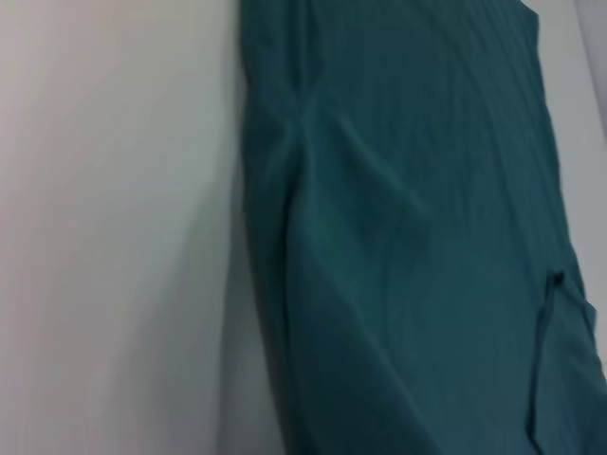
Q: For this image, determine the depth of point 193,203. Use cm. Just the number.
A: 21.7
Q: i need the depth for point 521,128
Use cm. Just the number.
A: 58.6
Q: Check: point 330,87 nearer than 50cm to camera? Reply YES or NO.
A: YES.
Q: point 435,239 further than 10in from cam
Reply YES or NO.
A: YES.
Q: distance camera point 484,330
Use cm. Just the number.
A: 38.8
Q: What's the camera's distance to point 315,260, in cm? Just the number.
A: 24.3
